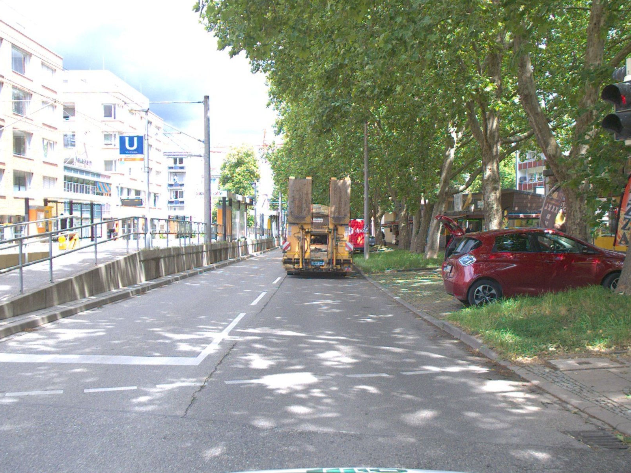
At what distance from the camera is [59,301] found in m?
12.1

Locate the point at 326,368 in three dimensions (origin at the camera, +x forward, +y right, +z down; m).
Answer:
(7.50, 0.13, 1.48)

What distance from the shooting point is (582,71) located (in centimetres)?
1102

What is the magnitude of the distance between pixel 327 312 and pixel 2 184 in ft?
122

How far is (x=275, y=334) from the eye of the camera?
10194mm

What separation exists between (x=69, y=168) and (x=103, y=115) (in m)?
13.1

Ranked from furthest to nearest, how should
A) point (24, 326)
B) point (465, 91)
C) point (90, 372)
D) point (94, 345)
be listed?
point (465, 91) > point (24, 326) > point (94, 345) > point (90, 372)

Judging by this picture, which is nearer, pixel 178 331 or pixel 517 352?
pixel 517 352

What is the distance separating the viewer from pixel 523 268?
1247 cm

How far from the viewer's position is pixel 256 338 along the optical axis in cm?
966

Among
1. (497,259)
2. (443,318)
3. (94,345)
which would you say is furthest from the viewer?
(497,259)

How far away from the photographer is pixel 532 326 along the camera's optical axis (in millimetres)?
9059

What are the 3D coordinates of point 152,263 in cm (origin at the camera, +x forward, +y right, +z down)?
(1875, -477, 75)

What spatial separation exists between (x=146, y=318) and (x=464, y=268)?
244 inches

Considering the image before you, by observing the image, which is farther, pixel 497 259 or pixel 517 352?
pixel 497 259

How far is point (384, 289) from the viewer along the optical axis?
18.3 metres

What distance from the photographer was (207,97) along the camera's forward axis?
28643mm

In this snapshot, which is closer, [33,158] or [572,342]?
[572,342]

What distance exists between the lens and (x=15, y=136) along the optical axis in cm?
4723

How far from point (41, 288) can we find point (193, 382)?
6.15m

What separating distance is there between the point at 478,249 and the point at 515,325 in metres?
3.43

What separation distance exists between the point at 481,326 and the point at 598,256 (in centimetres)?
443

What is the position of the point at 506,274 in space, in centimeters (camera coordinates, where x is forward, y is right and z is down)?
(1248, 376, 70)
